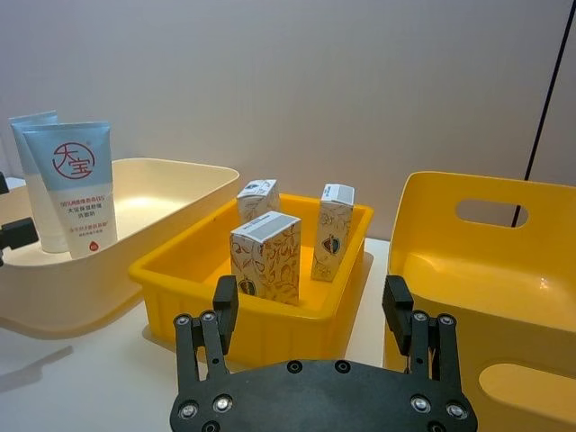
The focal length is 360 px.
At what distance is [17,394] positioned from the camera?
265mm

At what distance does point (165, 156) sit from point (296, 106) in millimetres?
264

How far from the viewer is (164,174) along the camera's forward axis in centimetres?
62.4

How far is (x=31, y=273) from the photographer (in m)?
0.288

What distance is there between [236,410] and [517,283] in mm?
434

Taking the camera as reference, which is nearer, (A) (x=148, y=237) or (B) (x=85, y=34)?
(A) (x=148, y=237)

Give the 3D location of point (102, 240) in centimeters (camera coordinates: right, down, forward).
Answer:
(-21.0, 2.7, 39.4)

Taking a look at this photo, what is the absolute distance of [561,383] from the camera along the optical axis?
0.288m

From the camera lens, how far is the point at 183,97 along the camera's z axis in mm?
567

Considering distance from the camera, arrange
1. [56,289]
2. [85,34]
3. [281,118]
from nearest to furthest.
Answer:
1. [56,289]
2. [281,118]
3. [85,34]

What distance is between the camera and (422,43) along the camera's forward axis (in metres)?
0.422

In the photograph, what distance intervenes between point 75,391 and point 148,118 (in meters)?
0.462

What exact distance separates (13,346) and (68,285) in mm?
77

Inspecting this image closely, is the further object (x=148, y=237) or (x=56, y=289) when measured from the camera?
(x=148, y=237)

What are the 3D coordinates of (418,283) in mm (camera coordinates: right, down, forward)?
(156, 82, 430)

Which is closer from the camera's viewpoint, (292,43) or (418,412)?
(418,412)

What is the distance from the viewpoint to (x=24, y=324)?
322mm

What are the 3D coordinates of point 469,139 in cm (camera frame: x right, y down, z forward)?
(22.6, -9.6, 44.1)

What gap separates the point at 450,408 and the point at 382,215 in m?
0.422

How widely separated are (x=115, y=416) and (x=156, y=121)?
47.8 cm

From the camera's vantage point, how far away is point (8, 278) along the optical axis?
0.293 meters

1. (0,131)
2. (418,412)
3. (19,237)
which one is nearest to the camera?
(418,412)

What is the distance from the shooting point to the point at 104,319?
339 mm
